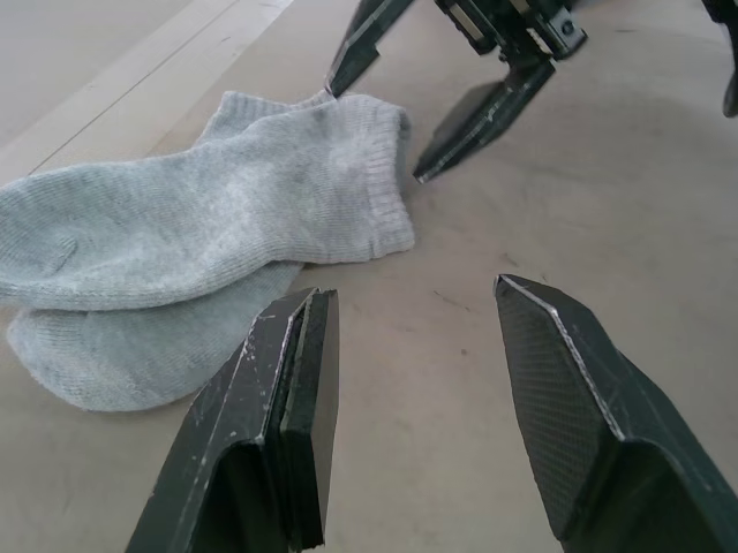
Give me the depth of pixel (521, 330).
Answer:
about 3.3 inches
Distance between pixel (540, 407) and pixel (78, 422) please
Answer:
about 5.5 inches
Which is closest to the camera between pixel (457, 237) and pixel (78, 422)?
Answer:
pixel (78, 422)
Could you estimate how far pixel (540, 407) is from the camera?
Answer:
about 3.0 inches
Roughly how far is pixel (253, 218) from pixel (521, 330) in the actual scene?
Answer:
about 4.9 inches
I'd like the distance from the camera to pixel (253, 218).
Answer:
about 7.0 inches
